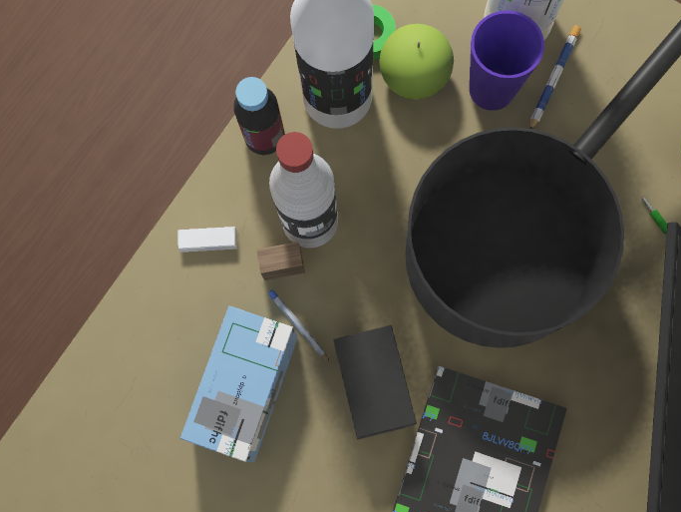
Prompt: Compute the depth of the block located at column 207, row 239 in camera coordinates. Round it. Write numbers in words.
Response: Ninety-six centimetres.

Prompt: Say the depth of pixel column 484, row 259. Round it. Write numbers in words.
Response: Ninety-seven centimetres.

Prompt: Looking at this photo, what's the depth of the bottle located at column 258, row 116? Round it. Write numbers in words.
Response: Ninety centimetres.

